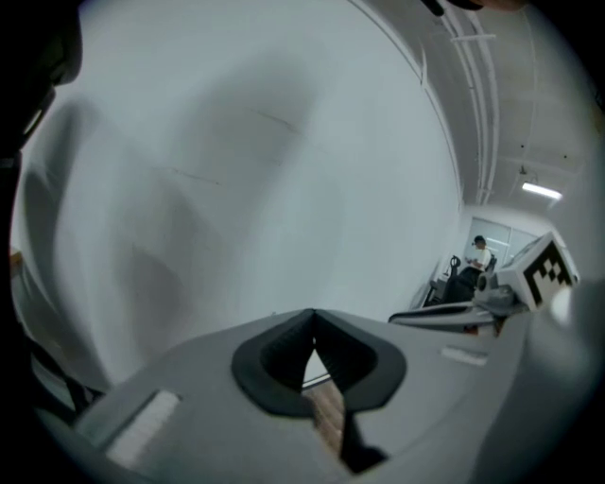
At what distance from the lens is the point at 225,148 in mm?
227

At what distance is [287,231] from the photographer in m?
0.345

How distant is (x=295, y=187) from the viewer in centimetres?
32.4

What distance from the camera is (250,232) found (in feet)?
0.985

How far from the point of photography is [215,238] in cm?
26.6

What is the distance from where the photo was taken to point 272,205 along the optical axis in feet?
1.016

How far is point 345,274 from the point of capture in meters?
0.503

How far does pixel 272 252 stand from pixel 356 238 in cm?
29.7

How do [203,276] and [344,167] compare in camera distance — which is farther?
[344,167]

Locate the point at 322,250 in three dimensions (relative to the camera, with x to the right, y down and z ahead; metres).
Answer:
(0.048, 0.026, 0.416)

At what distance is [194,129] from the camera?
18.6cm

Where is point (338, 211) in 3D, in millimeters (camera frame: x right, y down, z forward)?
(96, -88, 409)

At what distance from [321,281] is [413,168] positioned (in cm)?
71.8

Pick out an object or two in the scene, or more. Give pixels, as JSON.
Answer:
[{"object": "person", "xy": [482, 253]}]

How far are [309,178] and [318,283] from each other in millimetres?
310

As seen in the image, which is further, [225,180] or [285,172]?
[285,172]

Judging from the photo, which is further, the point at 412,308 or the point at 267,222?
the point at 412,308

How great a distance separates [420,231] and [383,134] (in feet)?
2.322
